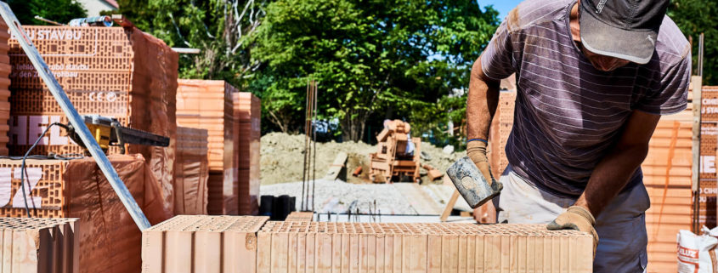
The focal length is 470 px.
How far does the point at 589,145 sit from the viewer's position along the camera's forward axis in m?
2.16

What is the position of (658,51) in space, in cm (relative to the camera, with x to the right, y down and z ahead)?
(117, -33, 183)

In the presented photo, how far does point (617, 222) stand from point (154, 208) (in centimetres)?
289

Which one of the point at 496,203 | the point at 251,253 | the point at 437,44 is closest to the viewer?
the point at 251,253

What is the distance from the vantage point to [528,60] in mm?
2049

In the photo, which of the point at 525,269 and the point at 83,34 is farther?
the point at 83,34

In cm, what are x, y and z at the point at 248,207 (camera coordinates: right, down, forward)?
(-180, 117, 769)

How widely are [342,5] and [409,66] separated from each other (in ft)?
14.6

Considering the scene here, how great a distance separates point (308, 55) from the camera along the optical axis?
76.4 ft

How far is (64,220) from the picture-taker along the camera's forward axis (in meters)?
1.84

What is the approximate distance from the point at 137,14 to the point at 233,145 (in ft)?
74.0

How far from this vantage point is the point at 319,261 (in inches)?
66.2

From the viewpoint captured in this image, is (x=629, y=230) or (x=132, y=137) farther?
(x=132, y=137)

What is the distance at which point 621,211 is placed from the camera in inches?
91.3

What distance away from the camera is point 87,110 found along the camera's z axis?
3.51 meters

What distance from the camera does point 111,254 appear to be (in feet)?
8.91

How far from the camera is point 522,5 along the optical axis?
6.94ft

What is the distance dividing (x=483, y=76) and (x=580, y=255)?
40.9 inches

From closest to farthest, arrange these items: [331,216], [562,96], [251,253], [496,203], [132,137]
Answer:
[251,253] → [562,96] → [496,203] → [132,137] → [331,216]

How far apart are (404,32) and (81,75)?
19972mm

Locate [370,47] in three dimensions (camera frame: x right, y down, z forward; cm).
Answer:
(52, -422, 2228)

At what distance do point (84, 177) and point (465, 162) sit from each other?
77.6 inches

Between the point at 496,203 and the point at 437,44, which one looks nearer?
the point at 496,203
